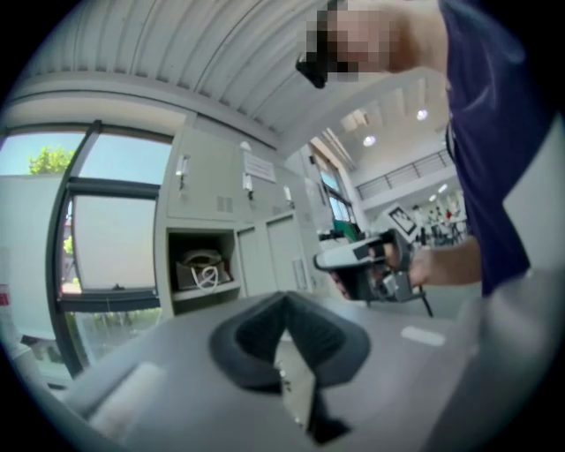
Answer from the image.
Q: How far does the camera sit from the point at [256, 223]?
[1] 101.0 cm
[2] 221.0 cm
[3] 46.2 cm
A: 3
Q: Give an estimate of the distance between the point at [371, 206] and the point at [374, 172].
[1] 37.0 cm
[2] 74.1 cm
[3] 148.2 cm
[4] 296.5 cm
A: 3
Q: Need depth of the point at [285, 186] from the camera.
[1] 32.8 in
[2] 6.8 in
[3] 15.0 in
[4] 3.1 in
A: 1
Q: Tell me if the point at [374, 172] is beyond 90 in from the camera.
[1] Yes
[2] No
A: 1
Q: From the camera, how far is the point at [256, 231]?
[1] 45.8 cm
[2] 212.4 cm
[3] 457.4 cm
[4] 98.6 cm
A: 1
